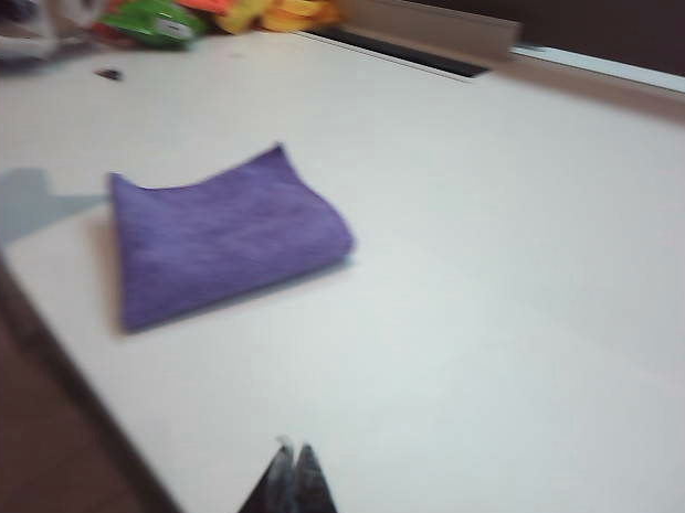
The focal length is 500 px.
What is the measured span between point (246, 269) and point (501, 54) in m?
0.56

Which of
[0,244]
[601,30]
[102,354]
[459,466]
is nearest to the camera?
[459,466]

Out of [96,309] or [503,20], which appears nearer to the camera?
[96,309]

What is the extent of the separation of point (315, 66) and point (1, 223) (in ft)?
1.50

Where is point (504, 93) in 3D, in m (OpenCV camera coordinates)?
(0.199, -0.201, 0.619)

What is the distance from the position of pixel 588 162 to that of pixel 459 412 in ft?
1.06

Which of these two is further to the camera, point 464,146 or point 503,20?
point 503,20

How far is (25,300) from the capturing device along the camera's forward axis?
1.073ft

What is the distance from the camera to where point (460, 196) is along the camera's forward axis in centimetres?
42.6

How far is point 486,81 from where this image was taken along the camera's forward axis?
0.66m

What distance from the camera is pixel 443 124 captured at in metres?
0.55

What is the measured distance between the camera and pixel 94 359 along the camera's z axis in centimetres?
28.6

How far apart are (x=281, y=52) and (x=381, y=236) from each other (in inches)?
19.69

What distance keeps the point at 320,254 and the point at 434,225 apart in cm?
10.5

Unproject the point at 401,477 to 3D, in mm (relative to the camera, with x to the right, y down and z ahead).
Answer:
(27, 101, 230)

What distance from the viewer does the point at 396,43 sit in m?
0.80

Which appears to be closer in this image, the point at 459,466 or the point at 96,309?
the point at 459,466

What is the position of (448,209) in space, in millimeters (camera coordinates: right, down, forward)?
(86, -39, 410)

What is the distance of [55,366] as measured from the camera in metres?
0.29

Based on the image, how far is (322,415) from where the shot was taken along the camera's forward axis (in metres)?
0.26

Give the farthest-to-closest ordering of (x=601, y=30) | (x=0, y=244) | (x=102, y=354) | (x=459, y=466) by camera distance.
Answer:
(x=601, y=30)
(x=0, y=244)
(x=102, y=354)
(x=459, y=466)

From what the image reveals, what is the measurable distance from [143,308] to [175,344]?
3.1cm

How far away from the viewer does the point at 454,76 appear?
2.200 feet
